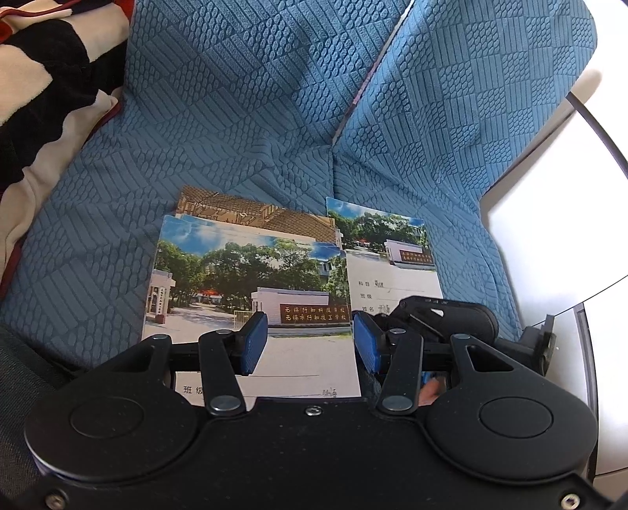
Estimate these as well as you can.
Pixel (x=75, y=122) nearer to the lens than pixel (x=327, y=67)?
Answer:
yes
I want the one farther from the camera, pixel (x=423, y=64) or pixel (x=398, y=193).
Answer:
pixel (x=398, y=193)
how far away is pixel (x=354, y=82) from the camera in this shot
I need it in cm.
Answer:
about 37.4 centimeters
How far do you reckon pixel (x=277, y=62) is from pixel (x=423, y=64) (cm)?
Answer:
about 20.7 centimeters
